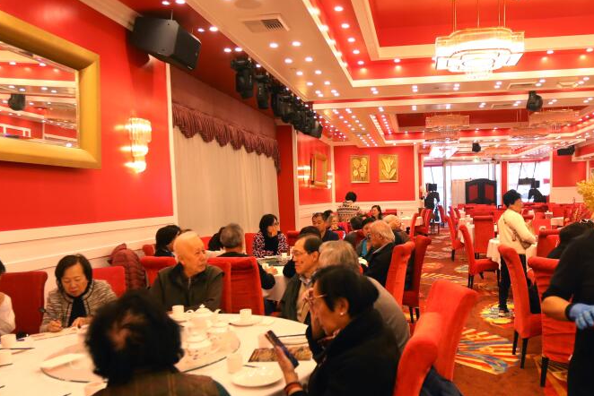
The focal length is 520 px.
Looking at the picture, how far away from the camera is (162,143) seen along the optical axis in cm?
671

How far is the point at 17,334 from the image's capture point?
3.54 m

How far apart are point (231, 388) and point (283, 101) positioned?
7579 mm

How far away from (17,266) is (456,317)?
11.5 feet

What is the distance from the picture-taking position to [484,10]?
7812 mm

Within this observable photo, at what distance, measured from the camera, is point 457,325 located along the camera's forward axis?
2397mm

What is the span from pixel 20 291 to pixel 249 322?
6.00 feet

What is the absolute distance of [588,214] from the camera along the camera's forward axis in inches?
339

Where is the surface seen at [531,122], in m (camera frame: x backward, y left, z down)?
(-12.48, -5.74, -1.83)

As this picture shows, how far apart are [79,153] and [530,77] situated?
7123 mm

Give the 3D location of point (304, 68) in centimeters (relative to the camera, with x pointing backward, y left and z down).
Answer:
(-819, -15, -192)

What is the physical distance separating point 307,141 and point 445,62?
30.4 feet

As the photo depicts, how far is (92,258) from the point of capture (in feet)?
17.0

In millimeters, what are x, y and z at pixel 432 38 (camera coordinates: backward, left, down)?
(-8810, -2283, -2623)

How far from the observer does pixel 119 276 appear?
409cm

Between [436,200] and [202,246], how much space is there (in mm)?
20731

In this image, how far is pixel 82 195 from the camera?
5.12 meters

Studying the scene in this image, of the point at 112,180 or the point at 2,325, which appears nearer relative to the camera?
the point at 2,325

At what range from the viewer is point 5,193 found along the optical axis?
4.26 meters

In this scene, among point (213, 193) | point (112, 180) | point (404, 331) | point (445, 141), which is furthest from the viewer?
point (445, 141)

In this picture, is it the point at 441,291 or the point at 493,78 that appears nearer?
the point at 441,291

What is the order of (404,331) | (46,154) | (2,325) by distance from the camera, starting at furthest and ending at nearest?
(46,154) → (2,325) → (404,331)
